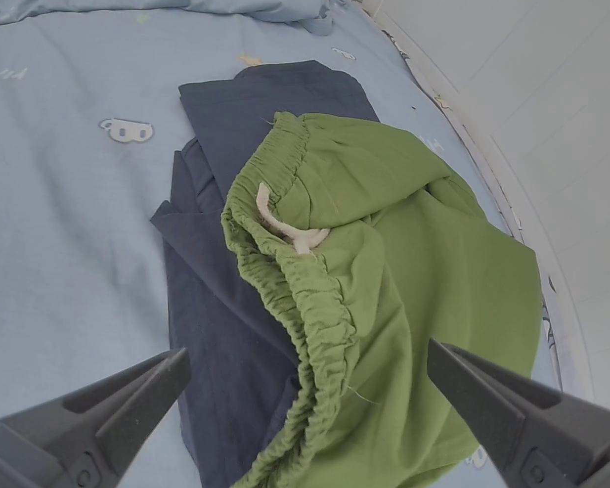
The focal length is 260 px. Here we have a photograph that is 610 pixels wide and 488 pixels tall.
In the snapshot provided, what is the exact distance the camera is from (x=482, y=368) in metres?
0.070

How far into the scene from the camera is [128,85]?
0.707ft

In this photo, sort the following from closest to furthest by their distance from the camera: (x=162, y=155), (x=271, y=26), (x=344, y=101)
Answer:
(x=162, y=155)
(x=344, y=101)
(x=271, y=26)

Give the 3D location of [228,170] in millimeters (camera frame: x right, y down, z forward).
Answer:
(-65, -61, 207)

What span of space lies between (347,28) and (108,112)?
23.03 inches

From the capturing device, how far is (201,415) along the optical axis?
132mm

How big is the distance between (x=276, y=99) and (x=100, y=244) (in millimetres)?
230

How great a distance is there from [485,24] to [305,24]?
38.6cm

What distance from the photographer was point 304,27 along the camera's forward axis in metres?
0.421

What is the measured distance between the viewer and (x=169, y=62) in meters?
0.251

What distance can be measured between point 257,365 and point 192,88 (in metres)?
0.271

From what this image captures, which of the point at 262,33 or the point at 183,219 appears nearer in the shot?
the point at 183,219

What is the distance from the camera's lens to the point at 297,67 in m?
0.285

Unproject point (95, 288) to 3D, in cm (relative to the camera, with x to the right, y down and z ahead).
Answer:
(-13.9, 3.2, 14.1)

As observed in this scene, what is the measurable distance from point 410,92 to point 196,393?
562mm

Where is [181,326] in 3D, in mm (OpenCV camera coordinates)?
(-78, 53, 150)

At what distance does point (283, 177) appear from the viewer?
15.9 cm

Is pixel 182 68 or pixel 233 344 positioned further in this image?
pixel 182 68

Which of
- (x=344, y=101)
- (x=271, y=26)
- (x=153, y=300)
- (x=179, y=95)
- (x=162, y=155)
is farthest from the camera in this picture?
(x=271, y=26)

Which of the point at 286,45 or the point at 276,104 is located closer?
the point at 276,104

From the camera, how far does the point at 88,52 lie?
21.5 centimetres

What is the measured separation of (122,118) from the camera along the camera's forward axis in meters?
0.198

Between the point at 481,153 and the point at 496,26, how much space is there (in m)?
0.276
